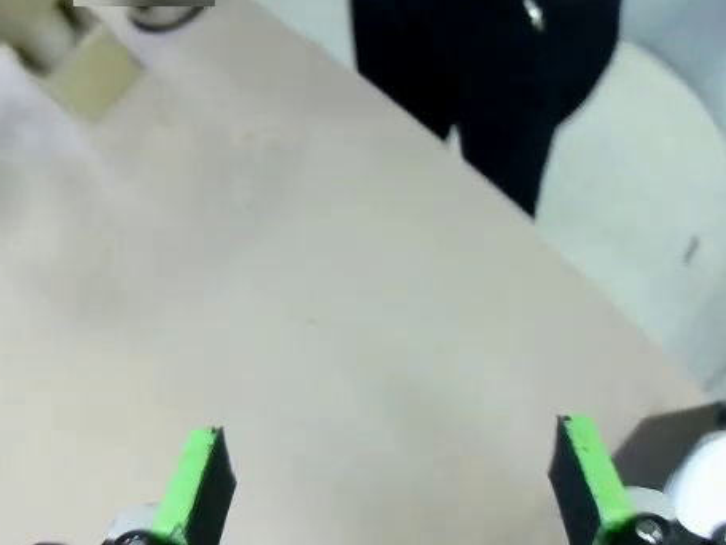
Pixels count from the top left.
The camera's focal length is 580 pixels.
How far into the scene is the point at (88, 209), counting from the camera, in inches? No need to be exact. 21 inches
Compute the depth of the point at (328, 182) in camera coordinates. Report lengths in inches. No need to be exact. 20 inches
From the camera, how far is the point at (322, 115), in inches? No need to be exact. 21 inches
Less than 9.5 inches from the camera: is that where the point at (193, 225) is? nope
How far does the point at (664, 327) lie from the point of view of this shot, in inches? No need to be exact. 52 inches
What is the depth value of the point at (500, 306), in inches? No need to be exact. 19 inches
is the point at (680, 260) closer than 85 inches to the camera yep
